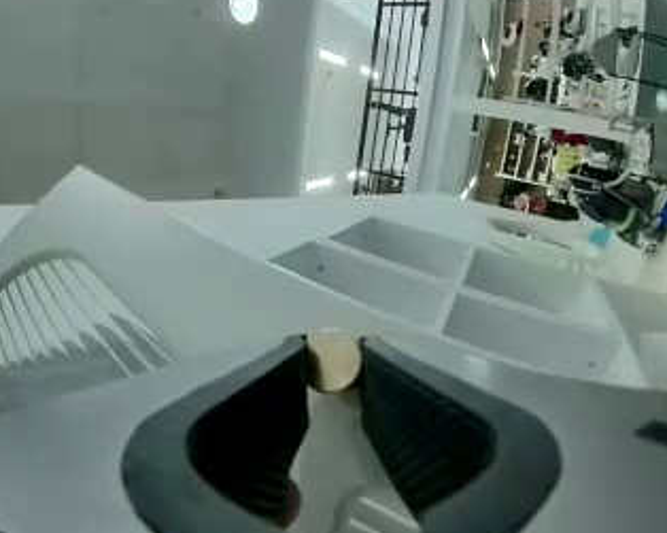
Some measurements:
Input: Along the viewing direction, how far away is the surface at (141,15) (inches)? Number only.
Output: 127.8
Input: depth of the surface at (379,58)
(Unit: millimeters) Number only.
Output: 4696
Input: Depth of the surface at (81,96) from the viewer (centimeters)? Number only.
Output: 322.7
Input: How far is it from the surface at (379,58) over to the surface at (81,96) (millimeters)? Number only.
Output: 4756
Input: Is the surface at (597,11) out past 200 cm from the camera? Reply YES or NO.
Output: YES
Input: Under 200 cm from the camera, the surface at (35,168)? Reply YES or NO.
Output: NO
